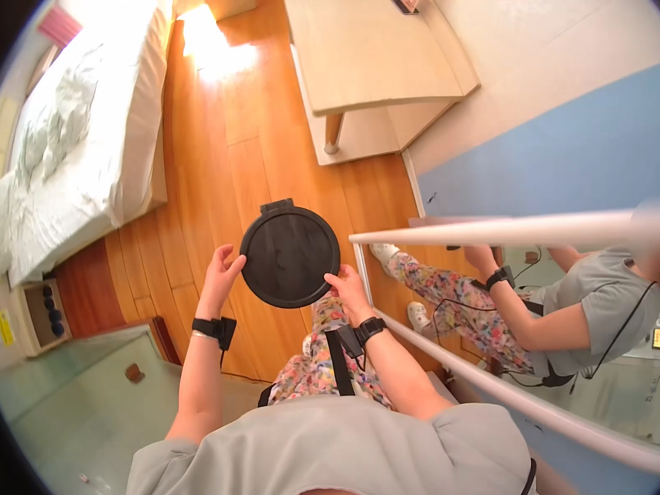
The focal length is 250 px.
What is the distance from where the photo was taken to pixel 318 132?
102.7 centimetres

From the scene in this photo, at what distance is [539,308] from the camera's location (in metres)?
0.510

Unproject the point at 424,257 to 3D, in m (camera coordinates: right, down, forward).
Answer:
(0.477, 0.050, 1.227)

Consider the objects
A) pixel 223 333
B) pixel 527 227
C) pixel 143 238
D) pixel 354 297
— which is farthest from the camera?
pixel 143 238

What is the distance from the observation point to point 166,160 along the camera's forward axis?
1.071 meters

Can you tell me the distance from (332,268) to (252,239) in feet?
0.636

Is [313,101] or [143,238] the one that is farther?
[143,238]

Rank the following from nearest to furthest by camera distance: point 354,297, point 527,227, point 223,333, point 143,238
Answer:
point 223,333 → point 354,297 → point 527,227 → point 143,238

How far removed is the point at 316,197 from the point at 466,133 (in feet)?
2.255

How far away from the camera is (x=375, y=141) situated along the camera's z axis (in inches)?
40.44

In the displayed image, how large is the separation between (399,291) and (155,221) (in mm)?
1326

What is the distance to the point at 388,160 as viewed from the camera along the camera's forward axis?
44.91 inches

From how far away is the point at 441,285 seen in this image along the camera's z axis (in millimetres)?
822

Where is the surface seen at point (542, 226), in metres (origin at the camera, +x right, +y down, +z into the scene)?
(0.584, -0.061, 0.519)

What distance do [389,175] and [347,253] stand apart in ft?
1.368

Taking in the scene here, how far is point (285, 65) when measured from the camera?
1.049 meters

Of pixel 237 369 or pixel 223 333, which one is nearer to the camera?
pixel 223 333

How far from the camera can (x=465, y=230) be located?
0.745 m

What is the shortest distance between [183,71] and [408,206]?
58.11 inches

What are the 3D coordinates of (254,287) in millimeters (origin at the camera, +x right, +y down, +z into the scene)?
(-169, 88, 546)

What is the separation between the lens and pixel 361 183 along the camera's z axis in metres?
1.145

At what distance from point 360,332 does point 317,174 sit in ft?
2.644

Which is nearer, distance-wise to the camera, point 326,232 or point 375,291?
point 326,232
